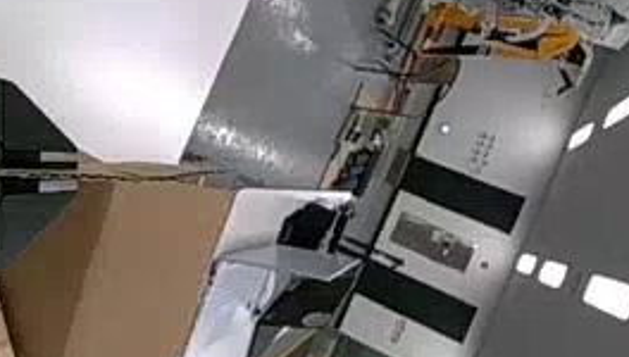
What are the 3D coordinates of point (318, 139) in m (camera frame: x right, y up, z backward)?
(0.022, 0.309, -4.049)

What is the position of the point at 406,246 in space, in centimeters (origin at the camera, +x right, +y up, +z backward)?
(173.0, -129.4, -997.6)

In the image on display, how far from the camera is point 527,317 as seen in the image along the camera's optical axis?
6.974m

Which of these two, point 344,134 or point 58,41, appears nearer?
point 58,41

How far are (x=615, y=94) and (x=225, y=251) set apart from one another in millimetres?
7794

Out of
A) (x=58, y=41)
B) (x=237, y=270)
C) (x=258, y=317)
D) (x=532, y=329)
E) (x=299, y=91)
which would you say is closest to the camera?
(x=58, y=41)

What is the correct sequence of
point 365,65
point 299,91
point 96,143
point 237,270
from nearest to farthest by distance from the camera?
1. point 96,143
2. point 237,270
3. point 299,91
4. point 365,65

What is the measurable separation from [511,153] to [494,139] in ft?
1.266

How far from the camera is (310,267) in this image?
3.556 ft

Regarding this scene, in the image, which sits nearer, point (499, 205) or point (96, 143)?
point (96, 143)

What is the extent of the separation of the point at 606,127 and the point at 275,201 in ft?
23.476

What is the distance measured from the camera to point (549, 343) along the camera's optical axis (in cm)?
566.9

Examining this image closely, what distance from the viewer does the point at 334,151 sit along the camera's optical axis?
4.593 meters

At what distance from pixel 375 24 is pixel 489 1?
91.3cm

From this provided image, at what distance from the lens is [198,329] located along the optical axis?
1.070 m

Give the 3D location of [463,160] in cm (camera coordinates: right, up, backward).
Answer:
(274.4, 33.5, -973.7)

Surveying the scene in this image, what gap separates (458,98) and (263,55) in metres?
7.658

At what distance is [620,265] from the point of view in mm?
4712

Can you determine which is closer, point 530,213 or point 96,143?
point 96,143

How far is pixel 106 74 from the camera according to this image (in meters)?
0.406

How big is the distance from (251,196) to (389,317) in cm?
940.5

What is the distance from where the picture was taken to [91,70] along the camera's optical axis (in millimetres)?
391

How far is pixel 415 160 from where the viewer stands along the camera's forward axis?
32.824ft
